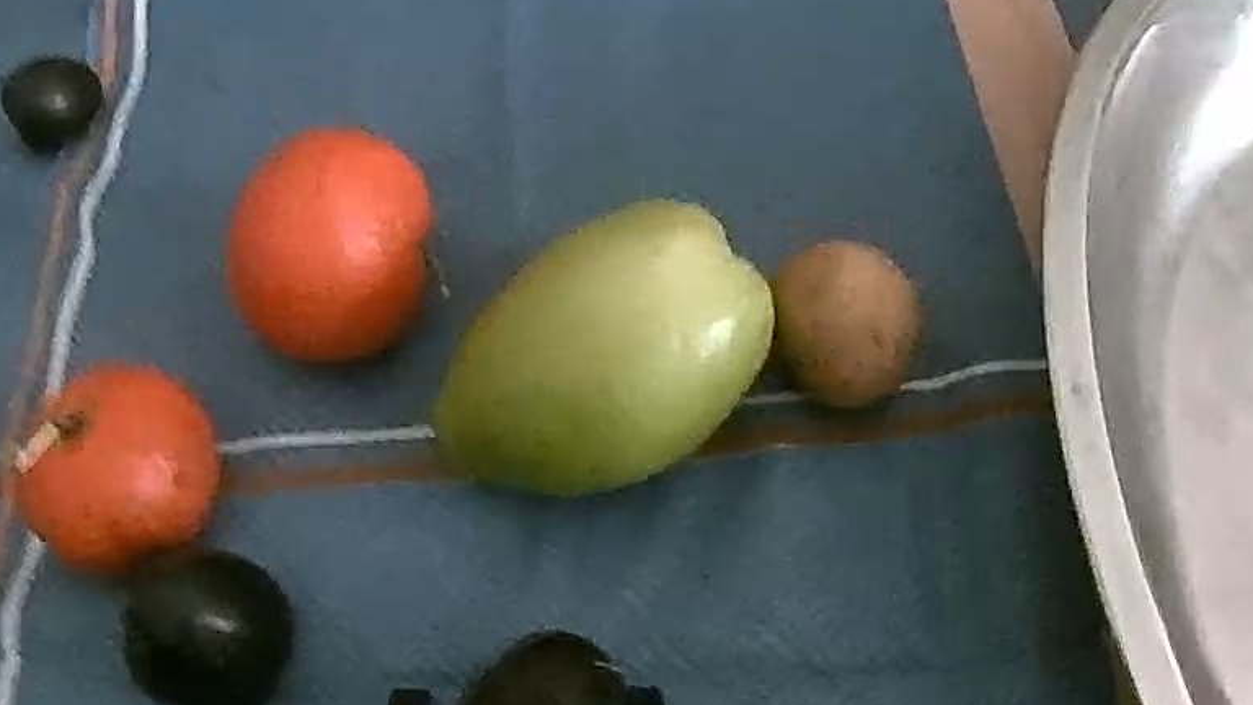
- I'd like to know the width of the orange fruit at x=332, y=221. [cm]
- roughly 3.3 cm
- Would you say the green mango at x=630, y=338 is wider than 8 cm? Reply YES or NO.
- NO
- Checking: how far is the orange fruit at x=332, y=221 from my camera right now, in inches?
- roughly 6.1 in
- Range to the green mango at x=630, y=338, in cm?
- roughly 13.5 cm
